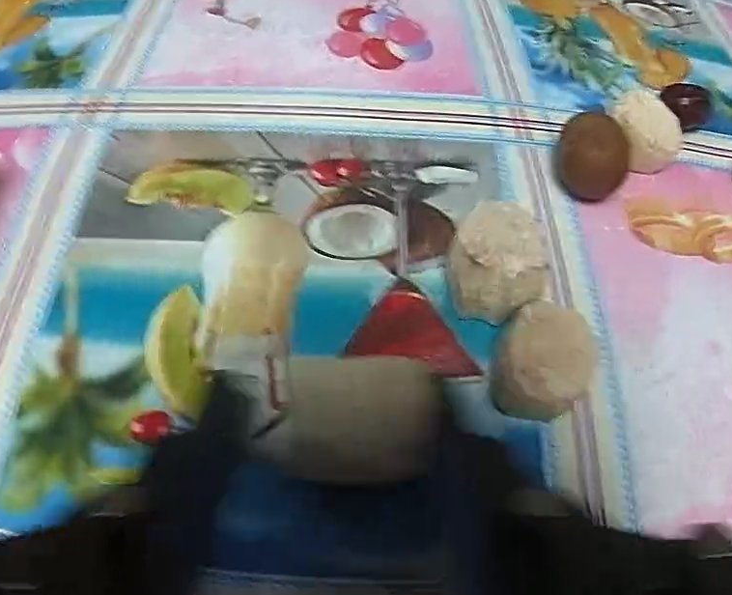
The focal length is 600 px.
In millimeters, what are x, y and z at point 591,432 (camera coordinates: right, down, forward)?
(52, 32, 129)

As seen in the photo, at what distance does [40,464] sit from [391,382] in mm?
78

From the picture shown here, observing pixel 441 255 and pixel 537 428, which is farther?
pixel 441 255

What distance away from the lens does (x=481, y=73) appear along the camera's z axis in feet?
0.655

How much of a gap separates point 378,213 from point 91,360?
0.083 m

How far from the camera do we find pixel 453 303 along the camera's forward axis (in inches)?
5.65

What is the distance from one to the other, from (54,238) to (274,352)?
71 millimetres

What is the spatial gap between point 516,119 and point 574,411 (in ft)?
0.334

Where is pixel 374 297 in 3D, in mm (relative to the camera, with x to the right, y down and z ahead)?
(2, 0, 145)

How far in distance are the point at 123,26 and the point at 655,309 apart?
216 mm

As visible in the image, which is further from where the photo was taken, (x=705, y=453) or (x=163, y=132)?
(x=163, y=132)

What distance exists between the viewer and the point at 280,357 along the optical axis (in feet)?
0.440

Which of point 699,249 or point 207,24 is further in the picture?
point 207,24

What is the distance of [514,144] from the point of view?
0.589 ft

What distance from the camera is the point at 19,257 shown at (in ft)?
0.466

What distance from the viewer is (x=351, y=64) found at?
0.198 m

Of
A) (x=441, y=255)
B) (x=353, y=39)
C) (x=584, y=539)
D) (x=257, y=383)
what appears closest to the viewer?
(x=584, y=539)

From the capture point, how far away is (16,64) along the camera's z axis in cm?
19.0

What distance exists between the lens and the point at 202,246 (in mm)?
149

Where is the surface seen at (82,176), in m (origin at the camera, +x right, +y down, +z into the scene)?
(-0.084, -0.035, 0.159)

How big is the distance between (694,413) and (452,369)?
0.211 feet

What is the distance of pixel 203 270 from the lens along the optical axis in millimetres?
145

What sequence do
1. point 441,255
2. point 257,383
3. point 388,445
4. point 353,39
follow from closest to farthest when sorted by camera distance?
point 388,445
point 257,383
point 441,255
point 353,39
